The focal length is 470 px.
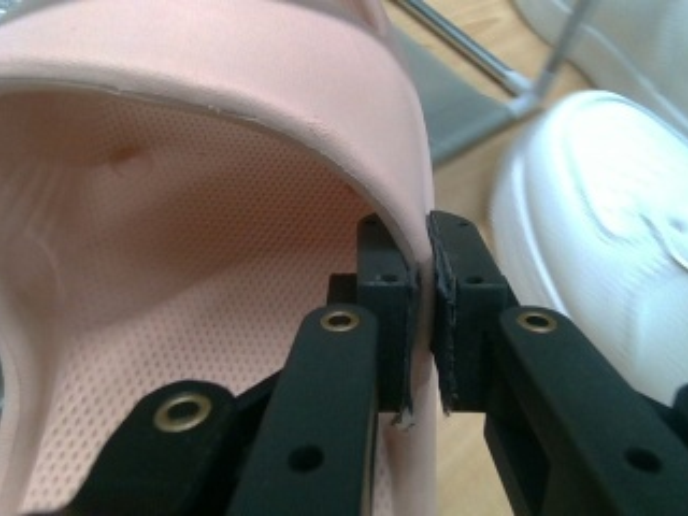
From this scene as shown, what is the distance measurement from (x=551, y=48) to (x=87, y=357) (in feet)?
1.104

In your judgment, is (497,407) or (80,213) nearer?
(497,407)

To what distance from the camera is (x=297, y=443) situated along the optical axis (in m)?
0.052

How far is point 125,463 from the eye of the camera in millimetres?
54

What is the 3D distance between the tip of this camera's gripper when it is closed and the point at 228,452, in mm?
62

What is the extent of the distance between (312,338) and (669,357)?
13.7 centimetres

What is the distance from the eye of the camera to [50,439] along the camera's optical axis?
0.112m

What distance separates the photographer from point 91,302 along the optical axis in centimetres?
12.6

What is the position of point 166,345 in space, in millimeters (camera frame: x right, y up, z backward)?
(-48, -24, -132)

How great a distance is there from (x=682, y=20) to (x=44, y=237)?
0.292 meters

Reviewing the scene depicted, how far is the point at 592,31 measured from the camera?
279mm

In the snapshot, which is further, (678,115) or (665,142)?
(678,115)

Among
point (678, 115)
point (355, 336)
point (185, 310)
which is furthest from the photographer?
point (678, 115)

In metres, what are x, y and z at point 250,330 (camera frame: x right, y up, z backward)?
(-0.026, -0.021, -0.136)

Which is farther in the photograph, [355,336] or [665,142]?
[665,142]

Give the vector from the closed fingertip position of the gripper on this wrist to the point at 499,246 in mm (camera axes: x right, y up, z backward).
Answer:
(59, 1, -105)

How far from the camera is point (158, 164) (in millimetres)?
134

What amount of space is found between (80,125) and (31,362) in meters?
0.057

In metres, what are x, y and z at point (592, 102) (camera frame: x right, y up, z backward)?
(0.112, 0.071, -0.202)

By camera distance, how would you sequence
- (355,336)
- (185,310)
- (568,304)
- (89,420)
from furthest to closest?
1. (568,304)
2. (185,310)
3. (89,420)
4. (355,336)

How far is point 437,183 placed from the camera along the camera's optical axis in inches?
9.56

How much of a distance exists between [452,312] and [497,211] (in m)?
0.151

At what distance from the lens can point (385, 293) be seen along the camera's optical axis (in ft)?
0.257

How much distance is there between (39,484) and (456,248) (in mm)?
104

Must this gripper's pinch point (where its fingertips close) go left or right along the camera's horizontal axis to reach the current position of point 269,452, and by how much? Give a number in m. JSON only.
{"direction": "left", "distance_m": 0.022}

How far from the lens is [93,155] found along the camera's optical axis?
0.122 m

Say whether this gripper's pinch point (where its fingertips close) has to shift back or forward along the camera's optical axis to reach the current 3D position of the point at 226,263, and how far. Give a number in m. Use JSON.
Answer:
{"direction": "forward", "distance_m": 0.039}
